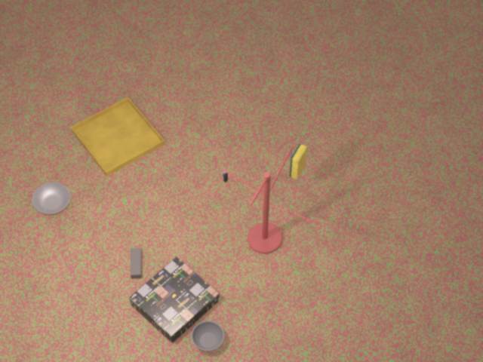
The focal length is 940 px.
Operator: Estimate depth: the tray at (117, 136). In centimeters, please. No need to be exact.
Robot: 317
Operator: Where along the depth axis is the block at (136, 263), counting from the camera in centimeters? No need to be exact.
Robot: 286
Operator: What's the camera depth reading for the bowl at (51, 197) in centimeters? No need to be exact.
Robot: 303
